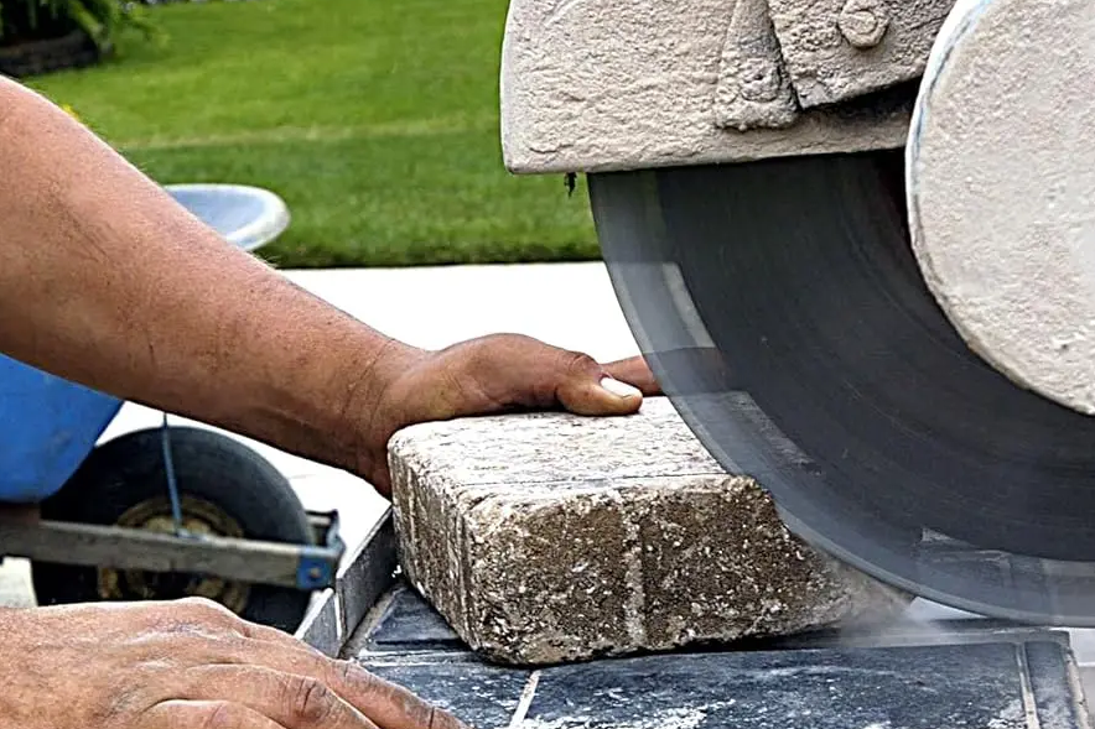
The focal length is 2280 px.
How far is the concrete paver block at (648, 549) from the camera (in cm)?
166.3
